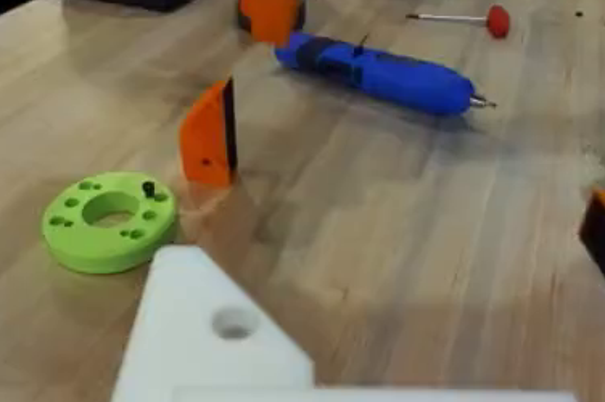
What is the direct line distance between the lime-green disc at x=110, y=217 and the blue-handled screwdriver at x=406, y=81?
The real-world distance between the lime-green disc at x=110, y=217 and the blue-handled screwdriver at x=406, y=81 is approximately 285 mm.
Let's figure out how wide the lime-green disc is.
In reality, the lime-green disc is 87 mm wide.
What's the z-distance of the blue-handled screwdriver from the camera?
The blue-handled screwdriver has a depth from the camera of 537 mm.
